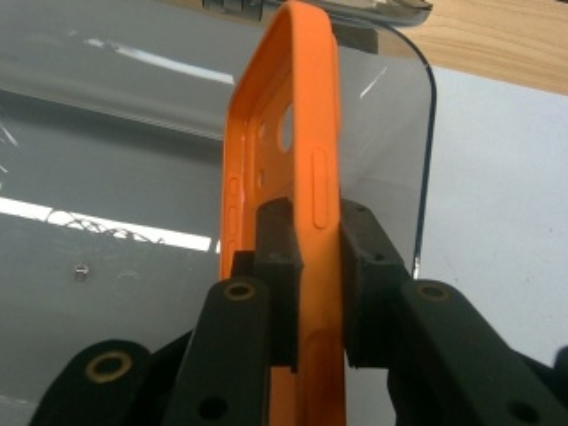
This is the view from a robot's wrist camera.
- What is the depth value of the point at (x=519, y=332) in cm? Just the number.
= 19.6
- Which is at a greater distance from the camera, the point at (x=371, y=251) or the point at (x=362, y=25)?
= point at (x=362, y=25)
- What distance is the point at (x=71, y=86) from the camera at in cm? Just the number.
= 20.1
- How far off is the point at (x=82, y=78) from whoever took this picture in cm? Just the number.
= 20.3
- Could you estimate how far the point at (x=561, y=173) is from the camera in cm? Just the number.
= 22.4
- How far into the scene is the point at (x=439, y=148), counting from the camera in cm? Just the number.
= 21.8
